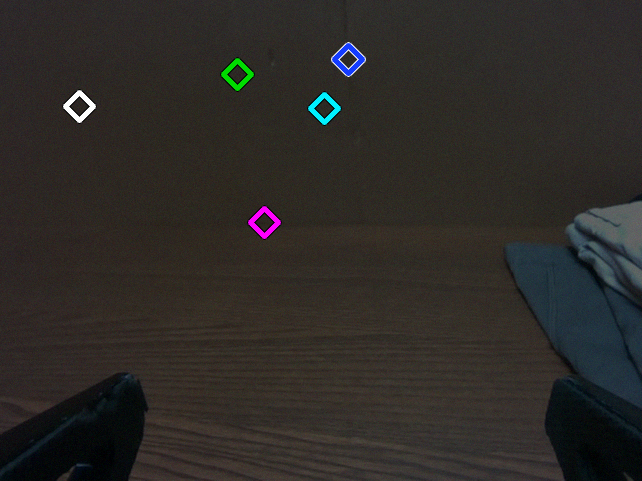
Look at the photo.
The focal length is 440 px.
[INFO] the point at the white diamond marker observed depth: 664 millimetres.
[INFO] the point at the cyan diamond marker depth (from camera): 582 millimetres.
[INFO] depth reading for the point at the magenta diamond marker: 688 millimetres.
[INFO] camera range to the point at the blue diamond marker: 546 millimetres.
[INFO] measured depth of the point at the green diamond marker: 586 millimetres.
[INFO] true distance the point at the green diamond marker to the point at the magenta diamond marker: 221 millimetres.
